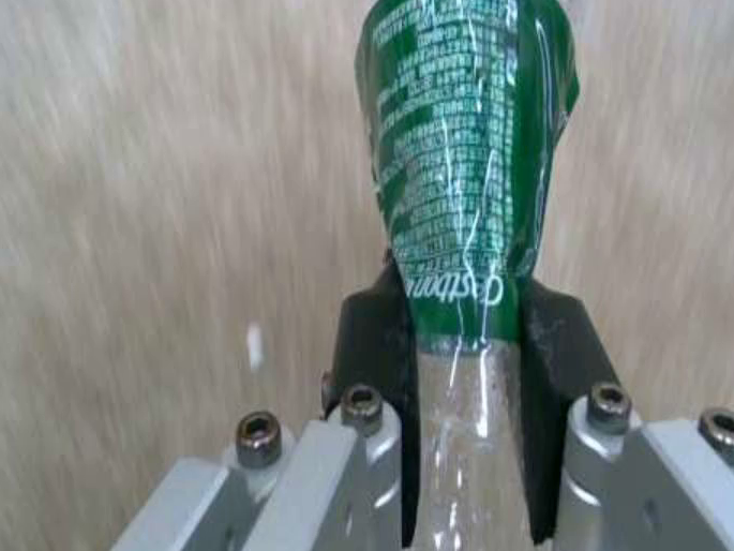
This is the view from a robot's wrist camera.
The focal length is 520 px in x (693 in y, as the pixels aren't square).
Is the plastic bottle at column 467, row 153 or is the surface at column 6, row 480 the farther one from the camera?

The surface at column 6, row 480

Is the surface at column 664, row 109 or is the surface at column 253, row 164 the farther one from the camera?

The surface at column 664, row 109

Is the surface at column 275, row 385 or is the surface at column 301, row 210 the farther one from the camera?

The surface at column 301, row 210

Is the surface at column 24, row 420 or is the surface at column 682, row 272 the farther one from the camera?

The surface at column 682, row 272

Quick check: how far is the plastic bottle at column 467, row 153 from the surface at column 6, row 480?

17.8 centimeters

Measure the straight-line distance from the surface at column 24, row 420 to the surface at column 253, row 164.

11.7 centimeters

